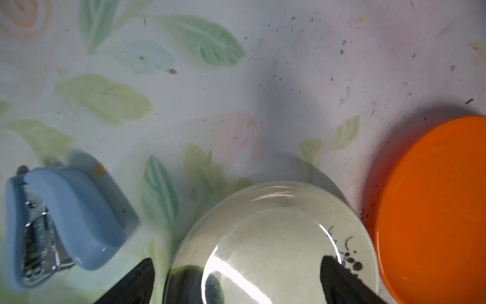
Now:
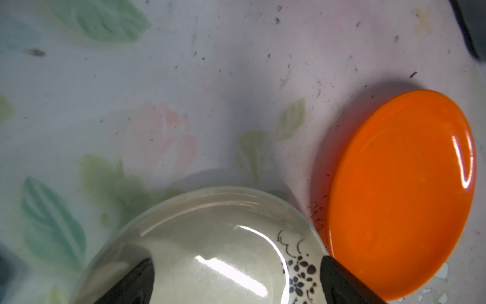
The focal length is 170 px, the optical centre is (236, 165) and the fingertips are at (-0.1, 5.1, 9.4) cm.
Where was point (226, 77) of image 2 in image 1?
[296, 94]
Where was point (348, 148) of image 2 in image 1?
[399, 162]
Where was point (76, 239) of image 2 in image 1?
[172, 205]
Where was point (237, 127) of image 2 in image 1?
[300, 134]
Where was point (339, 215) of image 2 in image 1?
[386, 224]
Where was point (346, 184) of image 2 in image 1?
[395, 196]
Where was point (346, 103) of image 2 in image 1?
[398, 123]
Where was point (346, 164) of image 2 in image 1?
[396, 177]
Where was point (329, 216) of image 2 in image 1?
[376, 223]
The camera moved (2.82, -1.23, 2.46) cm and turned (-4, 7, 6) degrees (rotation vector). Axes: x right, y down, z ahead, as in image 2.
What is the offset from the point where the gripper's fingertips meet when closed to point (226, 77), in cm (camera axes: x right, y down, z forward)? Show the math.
Same point in image 1: (296, 94)
Lens distortion: small
Corrected for the turn = (296, 94) rotated by (4, -7, -6) degrees = (267, 77)
Parallax in x = 267 − 226 = 41 px
Pixels from centre = 267 − 236 = 31 px
Depth = (focal length × move right − pixels from centre × move ahead) ÷ parallax = (170 × 2.82 − 31 × 2.46) ÷ 41 = (479.4 − 76.26) ÷ 41 = 403.14 ÷ 41 = 9.8 cm
Right of the camera ≈ -0.6 cm
Down from the camera ≈ -4.8 cm
From the fingertips = (right, down, depth) − fingertips = (-0.6, -4.8, 9.8) − (-0.1, 5.1, 9.4) = (-0.5, -9.9, 0.4) cm
Between the fingers? no
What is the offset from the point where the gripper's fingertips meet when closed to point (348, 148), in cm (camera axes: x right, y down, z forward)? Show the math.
Same point in image 1: (399, 162)
Lens distortion: small, but non-square pixels can throw off triangulation
Estimated depth ≈ 11.0 cm
Right of the camera = (x − centre x) × depth ÷ focal length = (348 − 236) × 11.0 ÷ 170 = 7.2 cm
Down from the camera = (y − centre y) × depth ÷ focal length = (148 − 165) × 11.0 ÷ 170 = -1.1 cm
From the fingertips = (right, down, depth) − fingertips = (7.2, -1.1, 11.0) − (-0.1, 5.1, 9.4) = (7.3, -6.2, 1.6) cm
Between the fingers? no
